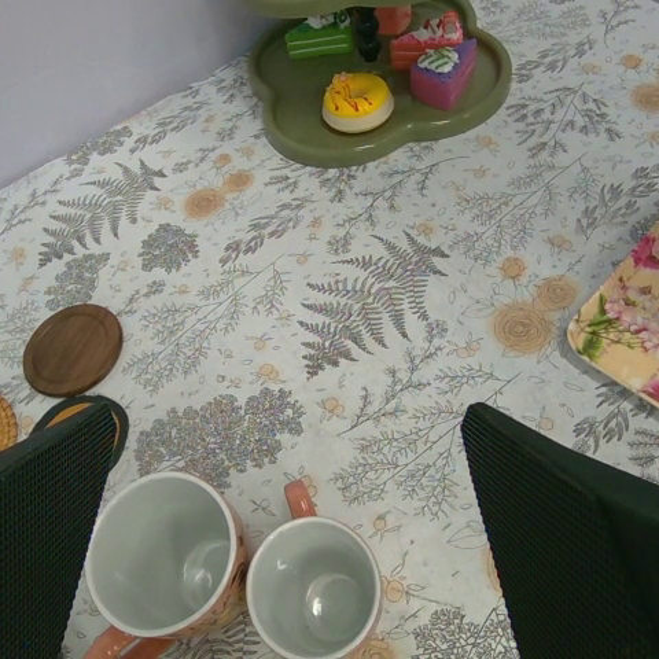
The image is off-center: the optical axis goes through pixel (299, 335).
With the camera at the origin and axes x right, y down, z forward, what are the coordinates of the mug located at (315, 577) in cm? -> (0.9, 14.6, 35.8)
